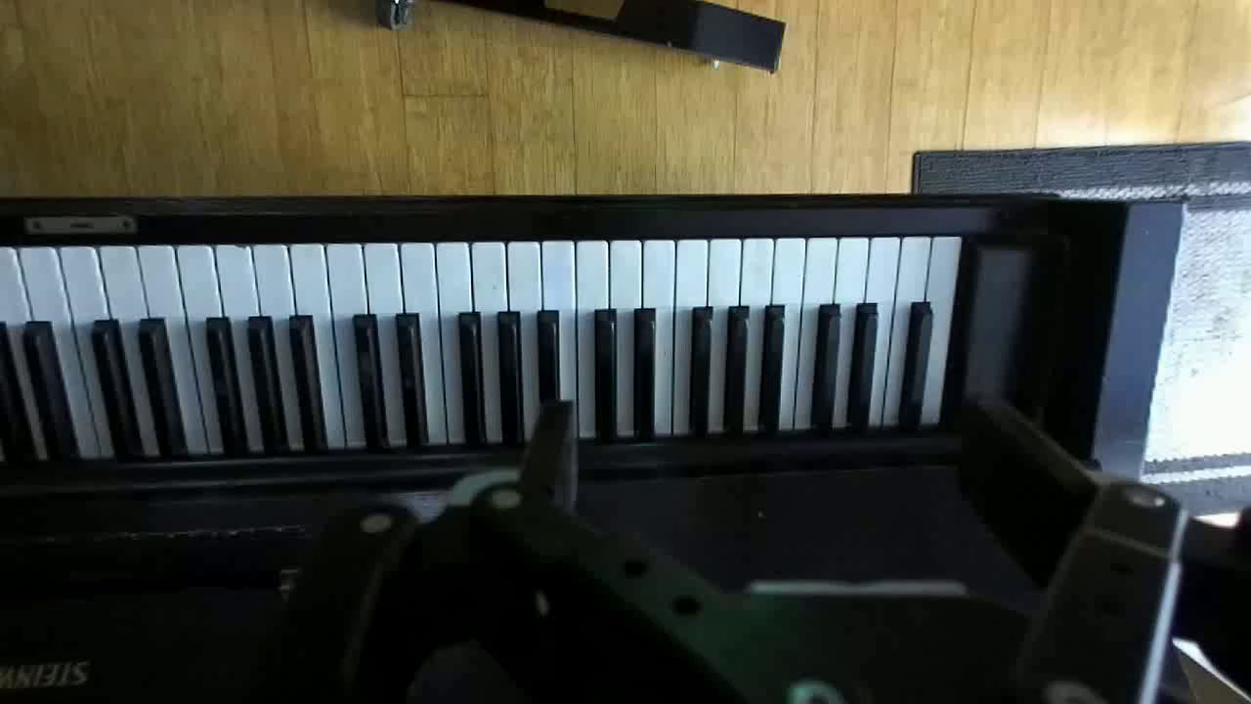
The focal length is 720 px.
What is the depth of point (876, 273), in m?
0.522
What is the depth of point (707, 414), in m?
0.532
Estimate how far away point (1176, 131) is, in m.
1.305
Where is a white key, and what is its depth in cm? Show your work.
Position in the image: (914, 252)
Edges: (893, 425), (916, 238)
Size in the image = √((916 - 893)² + (425 - 238)²) = 188 px
Real size ≈ 14.4 cm
Depth = focal length × real size / size in the image = 720 × 14.4 / 188 = 55.1 cm
